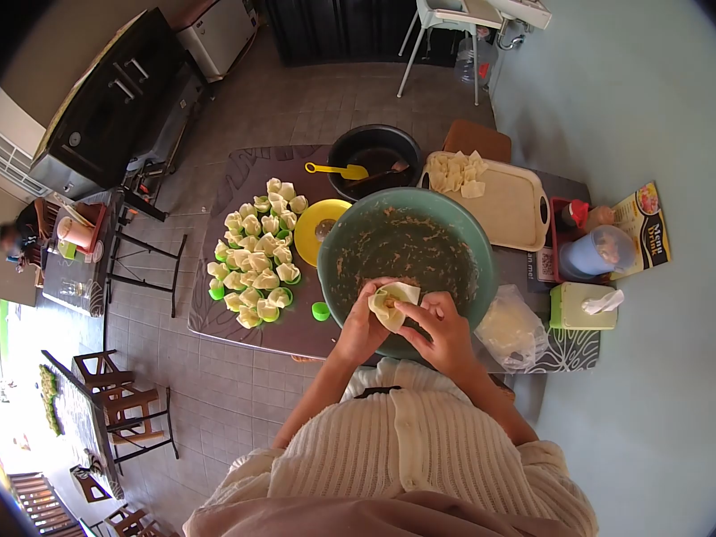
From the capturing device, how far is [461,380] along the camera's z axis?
315 mm

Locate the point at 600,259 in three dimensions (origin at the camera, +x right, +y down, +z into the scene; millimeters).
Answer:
(546, -25, 443)

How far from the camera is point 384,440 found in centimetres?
22.7

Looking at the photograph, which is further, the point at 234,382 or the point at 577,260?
the point at 234,382

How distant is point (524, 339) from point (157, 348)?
2012 mm

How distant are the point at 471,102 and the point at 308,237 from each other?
1.758 metres

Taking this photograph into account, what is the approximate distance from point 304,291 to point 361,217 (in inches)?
9.59

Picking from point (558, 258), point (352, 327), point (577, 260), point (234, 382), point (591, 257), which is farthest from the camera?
point (234, 382)

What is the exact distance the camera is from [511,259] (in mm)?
651

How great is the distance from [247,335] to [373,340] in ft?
1.400

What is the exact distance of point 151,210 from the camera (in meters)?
1.607

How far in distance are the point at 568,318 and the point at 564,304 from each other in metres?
0.036

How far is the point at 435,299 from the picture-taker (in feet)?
1.067

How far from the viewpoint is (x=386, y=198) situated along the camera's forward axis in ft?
1.897

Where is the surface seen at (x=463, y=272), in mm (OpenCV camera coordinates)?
(246, 9, 612)

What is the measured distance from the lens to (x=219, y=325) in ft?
2.222

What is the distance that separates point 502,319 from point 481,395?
302 millimetres

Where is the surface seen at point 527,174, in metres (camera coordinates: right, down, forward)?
(0.494, -0.283, 0.668)

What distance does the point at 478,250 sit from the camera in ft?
1.780

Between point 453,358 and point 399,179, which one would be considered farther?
point 399,179

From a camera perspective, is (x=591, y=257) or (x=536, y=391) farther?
(x=536, y=391)

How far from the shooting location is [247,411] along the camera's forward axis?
4.353 ft

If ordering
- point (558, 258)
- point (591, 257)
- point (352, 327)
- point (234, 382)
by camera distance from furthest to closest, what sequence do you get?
point (234, 382)
point (558, 258)
point (591, 257)
point (352, 327)
